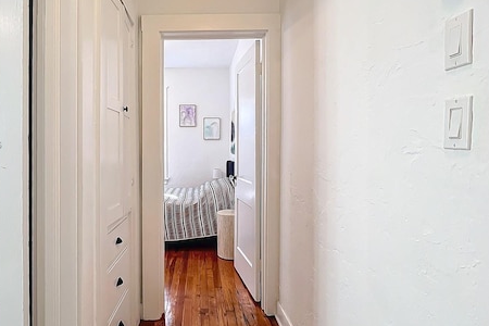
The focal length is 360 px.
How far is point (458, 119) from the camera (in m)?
0.812
